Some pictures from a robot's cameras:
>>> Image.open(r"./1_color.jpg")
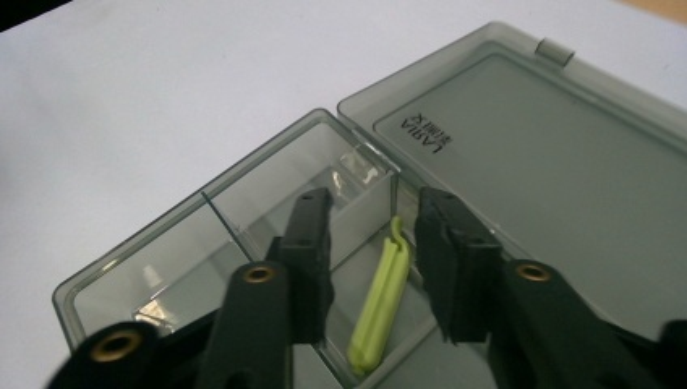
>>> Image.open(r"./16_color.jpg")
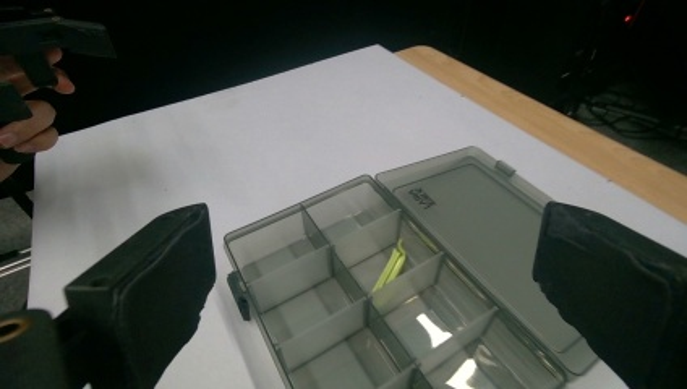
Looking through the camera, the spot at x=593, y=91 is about one thousand six hundred ninety-three millimetres away.
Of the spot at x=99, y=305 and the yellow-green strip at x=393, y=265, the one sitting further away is the yellow-green strip at x=393, y=265.
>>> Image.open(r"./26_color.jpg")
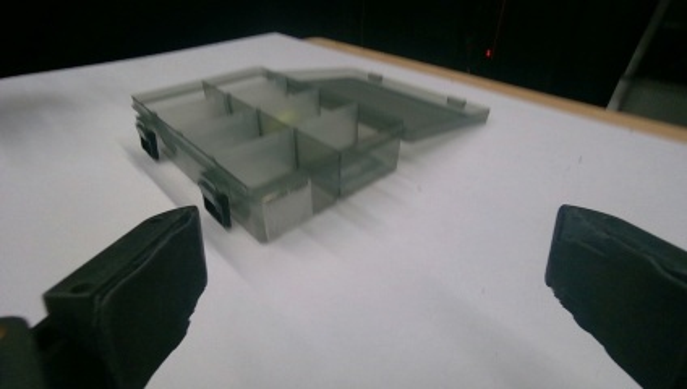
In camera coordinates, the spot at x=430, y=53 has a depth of one thousand five hundred eighty-one millimetres.
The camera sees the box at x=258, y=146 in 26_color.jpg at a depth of two hundred thirty-four millimetres.
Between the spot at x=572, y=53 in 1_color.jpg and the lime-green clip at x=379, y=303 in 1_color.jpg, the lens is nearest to the lime-green clip at x=379, y=303 in 1_color.jpg.
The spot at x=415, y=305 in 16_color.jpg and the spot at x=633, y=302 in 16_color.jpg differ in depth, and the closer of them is the spot at x=633, y=302 in 16_color.jpg.
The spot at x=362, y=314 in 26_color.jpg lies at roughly one hundred seventy-four millimetres from the camera.
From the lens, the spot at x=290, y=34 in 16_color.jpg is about eight hundred twenty-one millimetres away.
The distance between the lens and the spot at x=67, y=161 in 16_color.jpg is four hundred millimetres.
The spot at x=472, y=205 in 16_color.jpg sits three hundred twenty millimetres from the camera.
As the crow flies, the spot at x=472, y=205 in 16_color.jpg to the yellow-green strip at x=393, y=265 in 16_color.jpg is ninety-nine millimetres.
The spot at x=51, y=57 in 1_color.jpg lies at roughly two hundred seventy-nine millimetres from the camera.
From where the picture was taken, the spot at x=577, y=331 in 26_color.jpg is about one hundred sixty-eight millimetres away.
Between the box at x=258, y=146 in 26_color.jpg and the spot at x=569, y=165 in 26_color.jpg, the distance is two hundred fifty-one millimetres.
